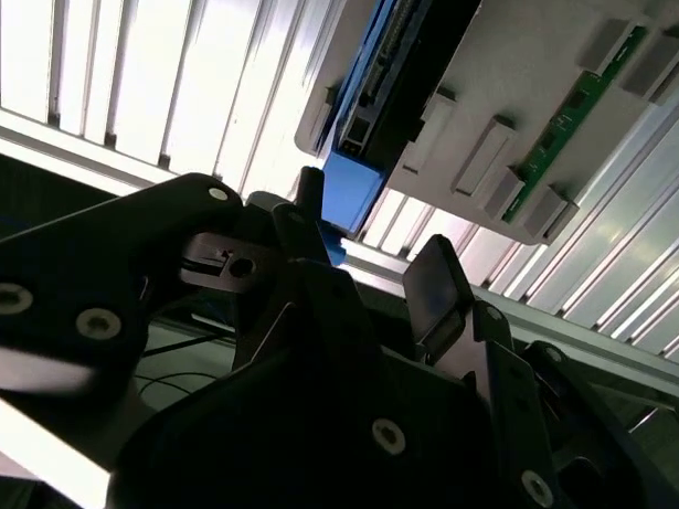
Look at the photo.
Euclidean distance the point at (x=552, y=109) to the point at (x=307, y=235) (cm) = 25
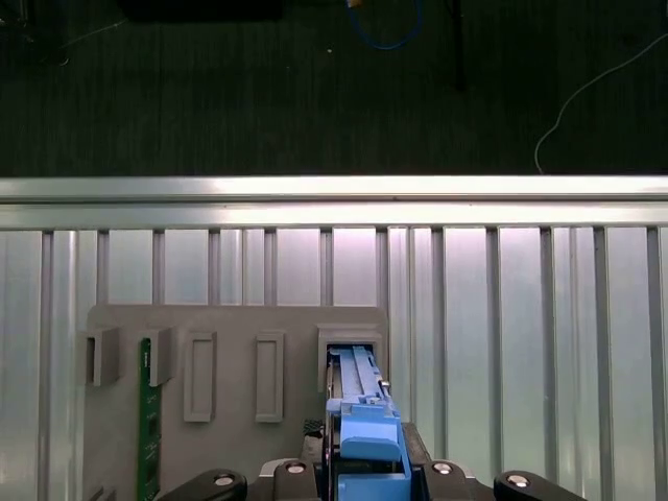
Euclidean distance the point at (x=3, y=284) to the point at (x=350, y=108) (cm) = 98
